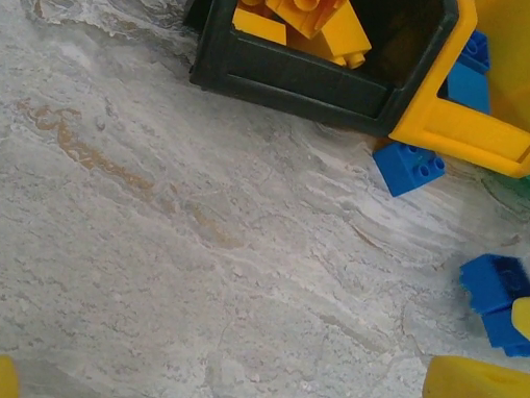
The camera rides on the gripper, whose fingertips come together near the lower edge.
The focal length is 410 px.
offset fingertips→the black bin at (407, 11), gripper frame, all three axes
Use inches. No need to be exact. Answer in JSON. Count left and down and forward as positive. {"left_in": -4, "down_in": -3, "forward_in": 7}
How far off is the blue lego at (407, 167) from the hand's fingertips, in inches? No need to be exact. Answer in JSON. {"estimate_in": 8}
